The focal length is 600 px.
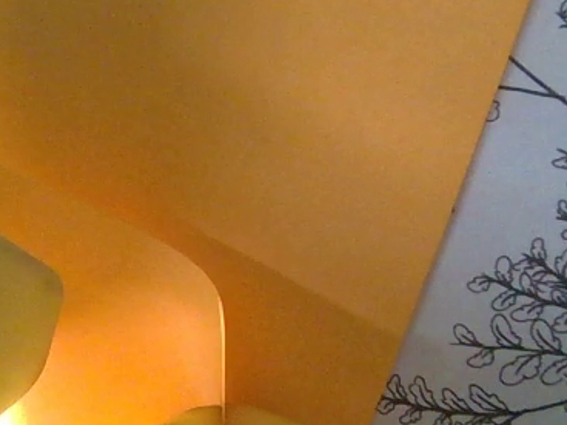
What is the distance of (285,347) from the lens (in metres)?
0.093

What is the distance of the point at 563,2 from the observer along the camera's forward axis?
87mm

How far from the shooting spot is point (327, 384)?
0.300 feet

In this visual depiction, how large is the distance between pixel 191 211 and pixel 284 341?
0.084ft

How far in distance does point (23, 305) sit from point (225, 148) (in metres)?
0.044

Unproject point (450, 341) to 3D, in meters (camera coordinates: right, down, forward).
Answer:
(0.023, 0.018, 0.088)

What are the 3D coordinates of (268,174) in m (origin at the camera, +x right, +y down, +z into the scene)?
(-0.003, -0.006, 0.096)

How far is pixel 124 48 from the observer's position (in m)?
0.104

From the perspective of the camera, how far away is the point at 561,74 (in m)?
0.087

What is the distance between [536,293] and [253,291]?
0.132ft

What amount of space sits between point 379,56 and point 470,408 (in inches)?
2.08

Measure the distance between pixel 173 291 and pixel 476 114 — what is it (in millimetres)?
54

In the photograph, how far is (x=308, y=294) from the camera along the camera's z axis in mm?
93

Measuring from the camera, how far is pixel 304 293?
0.094m

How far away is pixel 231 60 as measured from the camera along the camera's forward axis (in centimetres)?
9.9

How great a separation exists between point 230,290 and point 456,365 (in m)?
0.035

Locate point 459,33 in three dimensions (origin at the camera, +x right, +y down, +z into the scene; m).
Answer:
(0.026, -0.026, 0.091)

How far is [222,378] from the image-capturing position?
0.095 meters
